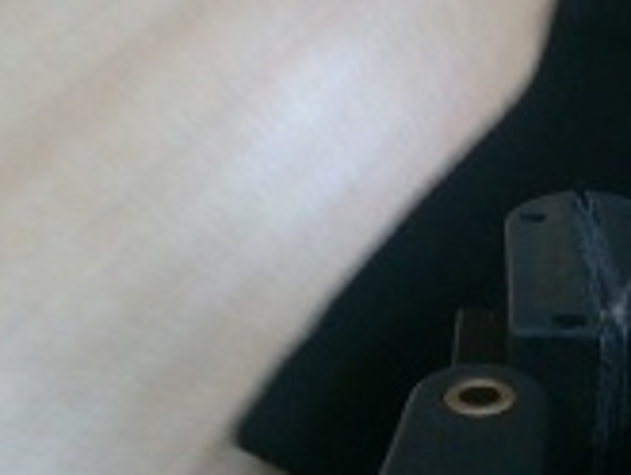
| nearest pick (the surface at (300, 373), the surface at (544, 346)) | The surface at (544, 346) |
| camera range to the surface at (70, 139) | 166 mm |
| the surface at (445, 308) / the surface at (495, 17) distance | 73 mm |
